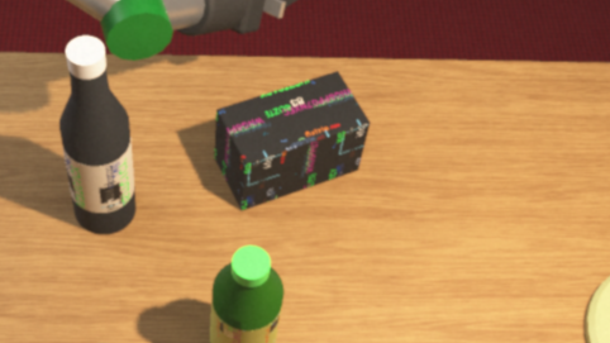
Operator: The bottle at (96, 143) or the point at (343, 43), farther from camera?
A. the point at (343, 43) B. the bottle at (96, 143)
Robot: A
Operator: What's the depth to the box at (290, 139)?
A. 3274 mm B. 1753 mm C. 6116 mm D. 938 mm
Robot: D
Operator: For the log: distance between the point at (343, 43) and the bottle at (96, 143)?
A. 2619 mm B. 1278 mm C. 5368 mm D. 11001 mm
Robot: B
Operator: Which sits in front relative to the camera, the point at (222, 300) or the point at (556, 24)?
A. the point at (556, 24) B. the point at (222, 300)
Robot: B
